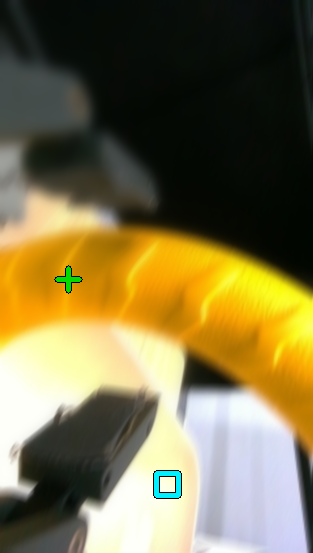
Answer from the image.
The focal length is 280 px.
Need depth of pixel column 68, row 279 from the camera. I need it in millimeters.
95 mm
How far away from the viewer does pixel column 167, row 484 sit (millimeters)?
247 mm
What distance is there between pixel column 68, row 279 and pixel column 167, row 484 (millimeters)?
240 mm
